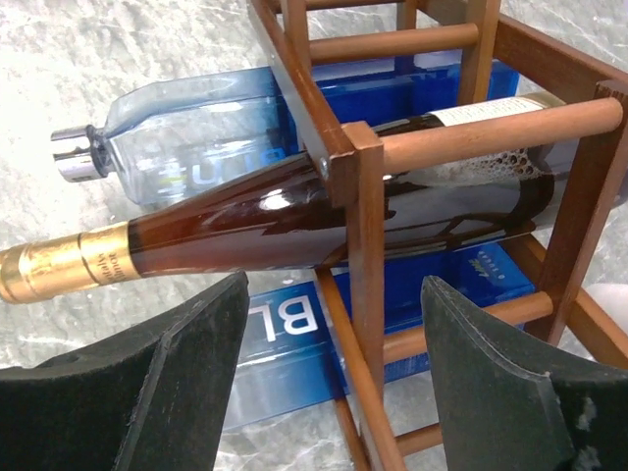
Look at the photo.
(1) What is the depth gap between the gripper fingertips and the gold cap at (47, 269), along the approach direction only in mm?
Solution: 30 mm.
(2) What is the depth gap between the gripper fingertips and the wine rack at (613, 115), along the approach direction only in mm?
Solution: 53 mm.
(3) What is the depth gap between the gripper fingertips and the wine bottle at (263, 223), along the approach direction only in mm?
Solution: 53 mm.
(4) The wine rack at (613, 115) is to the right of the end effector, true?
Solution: Yes.
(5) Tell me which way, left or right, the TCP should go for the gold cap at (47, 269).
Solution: Left.
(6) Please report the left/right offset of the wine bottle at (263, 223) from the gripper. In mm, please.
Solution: 35 mm left.
